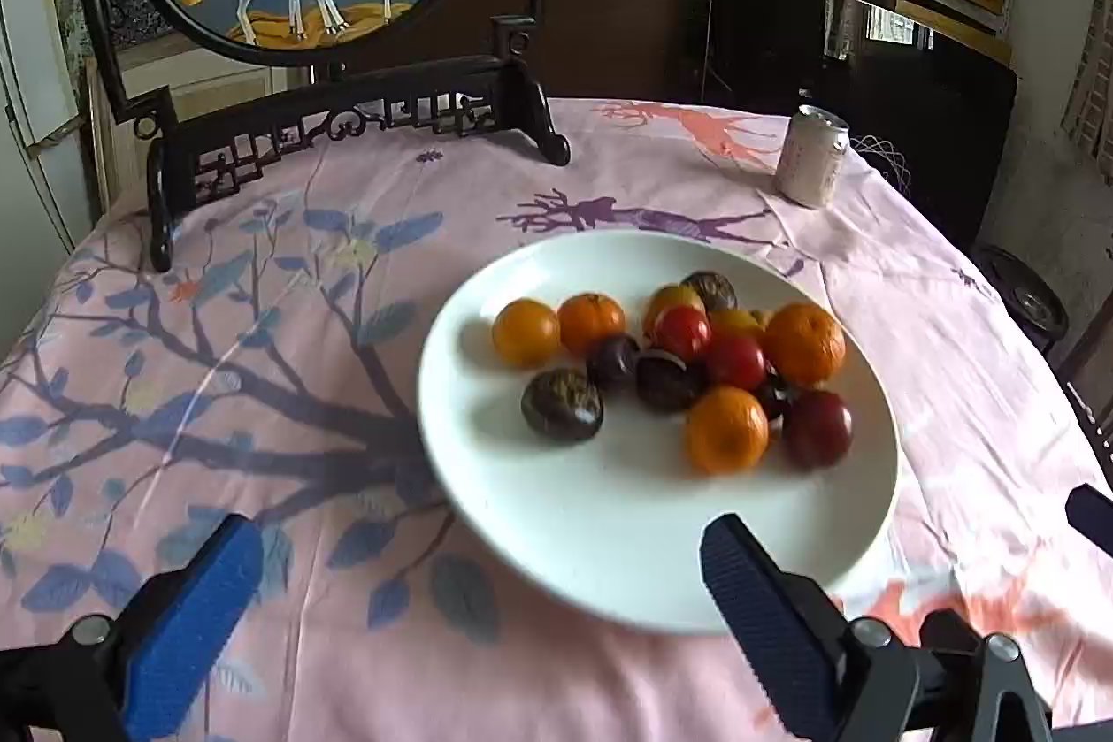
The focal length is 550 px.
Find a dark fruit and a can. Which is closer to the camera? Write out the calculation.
Dark fruit: at (560, 401), depth ≈ 24.8 cm
Can: at (816, 141), depth ≈ 40.2 cm
Comparison: 24.8 < 40.2
Answer: dark fruit
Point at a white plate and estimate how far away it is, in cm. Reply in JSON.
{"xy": [604, 521], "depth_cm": 23.1}
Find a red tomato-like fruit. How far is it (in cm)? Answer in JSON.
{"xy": [683, 330], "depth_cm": 25.8}
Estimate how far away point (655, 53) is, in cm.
99.5
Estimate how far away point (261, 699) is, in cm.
17.8
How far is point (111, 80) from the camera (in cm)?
33.0
